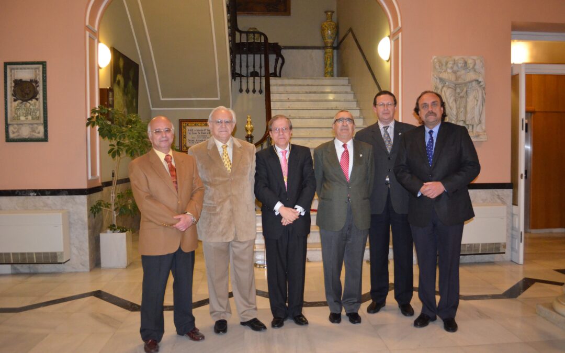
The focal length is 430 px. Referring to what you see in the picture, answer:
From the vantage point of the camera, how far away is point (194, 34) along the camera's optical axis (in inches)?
273

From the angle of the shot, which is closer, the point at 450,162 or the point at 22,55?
the point at 450,162

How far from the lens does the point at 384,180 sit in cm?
337

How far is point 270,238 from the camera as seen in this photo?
310 centimetres

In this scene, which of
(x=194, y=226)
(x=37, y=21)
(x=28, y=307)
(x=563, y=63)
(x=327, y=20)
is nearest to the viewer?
(x=194, y=226)

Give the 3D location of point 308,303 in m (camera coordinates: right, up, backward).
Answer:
(0.23, -1.09, -3.74)

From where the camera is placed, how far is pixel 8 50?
15.3 ft

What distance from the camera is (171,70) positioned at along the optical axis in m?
7.42

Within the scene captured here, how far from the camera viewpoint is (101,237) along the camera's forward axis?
4852mm

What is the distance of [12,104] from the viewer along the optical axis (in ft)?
15.3

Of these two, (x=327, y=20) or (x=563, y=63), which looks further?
(x=327, y=20)

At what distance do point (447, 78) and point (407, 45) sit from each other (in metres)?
0.58

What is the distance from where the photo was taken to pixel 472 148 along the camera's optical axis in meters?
3.13

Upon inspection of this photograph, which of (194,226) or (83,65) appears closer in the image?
(194,226)

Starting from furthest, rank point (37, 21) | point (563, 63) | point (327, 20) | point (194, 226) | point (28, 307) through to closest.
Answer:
point (327, 20) → point (563, 63) → point (37, 21) → point (28, 307) → point (194, 226)

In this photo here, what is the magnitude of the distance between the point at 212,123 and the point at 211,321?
1.53 m

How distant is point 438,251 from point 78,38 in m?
4.20

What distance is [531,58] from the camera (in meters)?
6.27

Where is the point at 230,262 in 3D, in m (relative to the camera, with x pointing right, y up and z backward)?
(-0.38, -0.63, -3.19)

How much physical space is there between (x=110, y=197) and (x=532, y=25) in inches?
222

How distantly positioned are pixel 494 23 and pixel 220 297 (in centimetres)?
434

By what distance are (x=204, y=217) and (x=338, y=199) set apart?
965 millimetres

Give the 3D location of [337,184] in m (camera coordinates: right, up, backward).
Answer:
(0.40, -0.06, -3.16)
